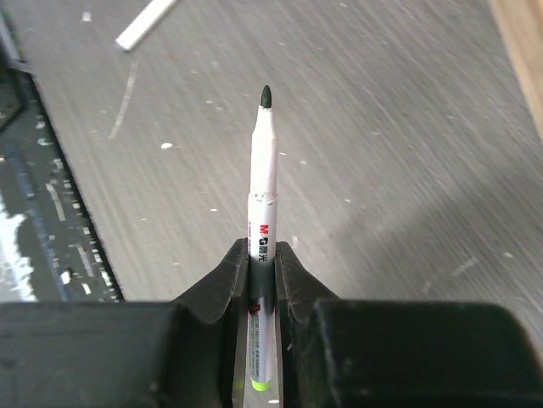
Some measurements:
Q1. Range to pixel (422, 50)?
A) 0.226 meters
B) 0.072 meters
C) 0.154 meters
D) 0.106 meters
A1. A

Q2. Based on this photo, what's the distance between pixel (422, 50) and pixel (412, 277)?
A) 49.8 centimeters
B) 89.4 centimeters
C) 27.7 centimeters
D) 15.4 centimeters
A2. D

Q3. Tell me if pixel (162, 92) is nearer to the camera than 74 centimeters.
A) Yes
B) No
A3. A

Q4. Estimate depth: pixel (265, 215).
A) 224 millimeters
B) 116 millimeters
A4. B

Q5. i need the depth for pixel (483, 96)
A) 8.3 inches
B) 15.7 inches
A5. A

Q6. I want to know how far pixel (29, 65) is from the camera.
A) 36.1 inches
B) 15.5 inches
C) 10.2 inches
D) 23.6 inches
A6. B

